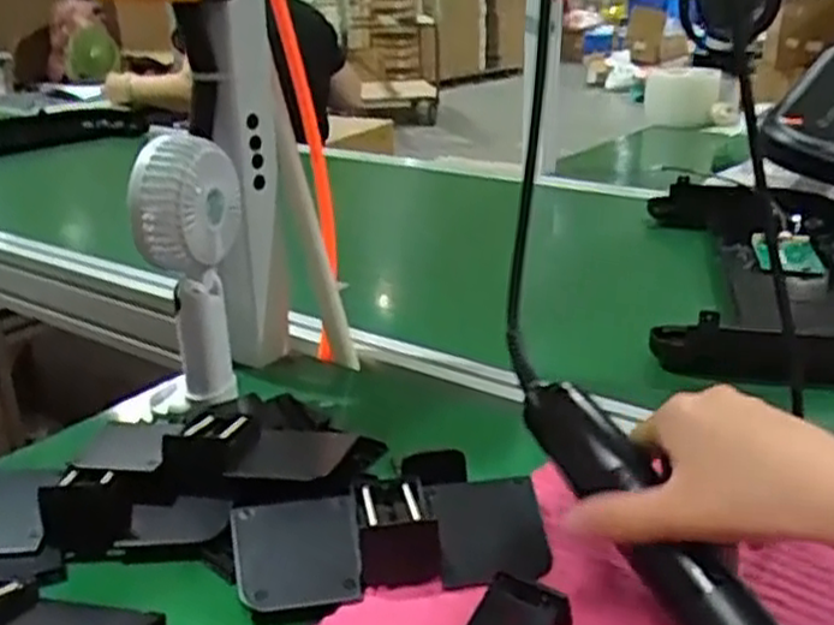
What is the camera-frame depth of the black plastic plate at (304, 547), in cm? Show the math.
Edge pixels: (234, 562), (359, 547)
True size parallel to the image plane: about 6.5 cm
Size in pixels = sqrt((359 - 234)^2 + (562 - 547)^2) = 126 px
Focal length: about 870 px
Distance = focal length * true size / size in pixels = 870 * 6.5 / 126 = 44.9 cm
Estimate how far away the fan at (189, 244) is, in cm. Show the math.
Edge pixels: (190, 134), (190, 400)
True size parallel to the image plane: about 18.0 cm
Size in pixels = 400 - 134 = 266 px
Distance = focal length * true size / size in pixels = 870 * 18.0 / 266 = 58.9 cm
